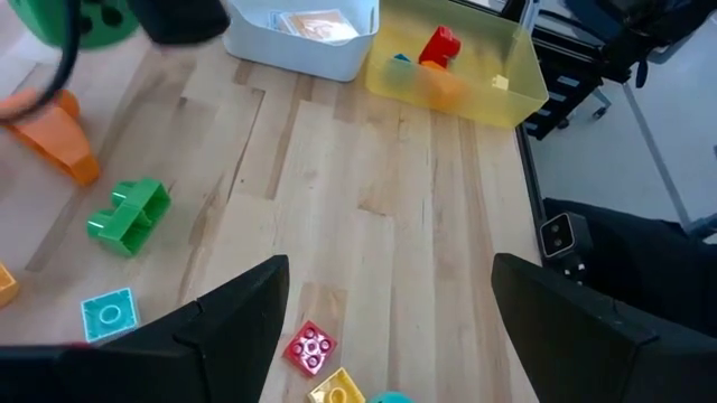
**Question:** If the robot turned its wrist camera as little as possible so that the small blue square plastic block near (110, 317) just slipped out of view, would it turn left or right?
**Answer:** Right

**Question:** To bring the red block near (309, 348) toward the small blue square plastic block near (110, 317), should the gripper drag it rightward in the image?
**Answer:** No

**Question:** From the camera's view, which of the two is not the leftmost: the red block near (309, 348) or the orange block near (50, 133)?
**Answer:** The red block

